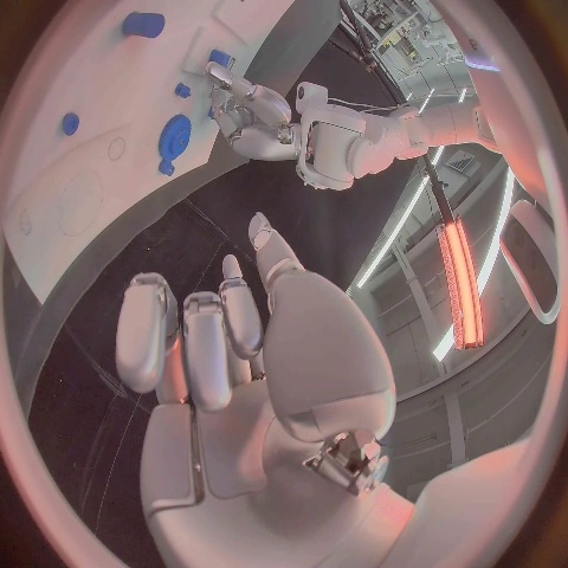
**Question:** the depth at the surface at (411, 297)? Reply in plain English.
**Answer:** Depth: 84.8 inches.

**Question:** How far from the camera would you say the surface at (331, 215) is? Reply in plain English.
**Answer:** Its depth is about 43.3 inches.

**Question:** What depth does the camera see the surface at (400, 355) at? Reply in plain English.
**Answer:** Close to 83.8 inches.

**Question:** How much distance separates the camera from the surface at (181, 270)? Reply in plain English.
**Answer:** Looks like 29.2 inches.

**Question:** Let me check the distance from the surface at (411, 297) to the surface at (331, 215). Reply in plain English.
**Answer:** That's roughly 87.2 inches.

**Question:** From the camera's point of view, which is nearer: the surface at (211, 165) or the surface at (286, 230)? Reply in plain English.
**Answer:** Going with the surface at (211, 165).

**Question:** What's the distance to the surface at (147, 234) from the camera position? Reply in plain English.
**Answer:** That's 24.6 inches.

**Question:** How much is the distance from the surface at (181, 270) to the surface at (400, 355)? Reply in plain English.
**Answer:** 121.9 inches or so.

